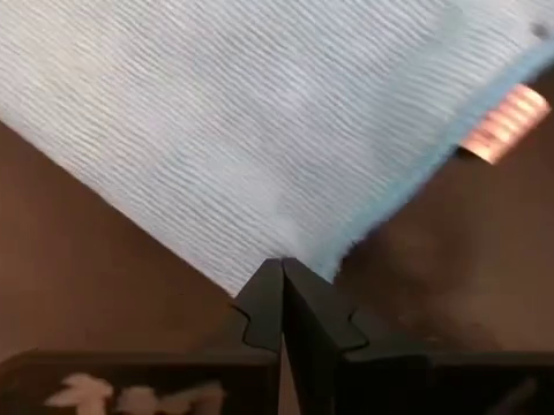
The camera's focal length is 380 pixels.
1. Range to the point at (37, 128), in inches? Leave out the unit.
4.5
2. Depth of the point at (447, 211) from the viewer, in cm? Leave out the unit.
13.0
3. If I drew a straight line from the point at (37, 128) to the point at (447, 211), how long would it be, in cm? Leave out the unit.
13.8
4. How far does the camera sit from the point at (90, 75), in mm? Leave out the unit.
113
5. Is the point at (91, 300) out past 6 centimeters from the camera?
Yes.
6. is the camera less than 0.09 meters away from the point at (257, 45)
No.
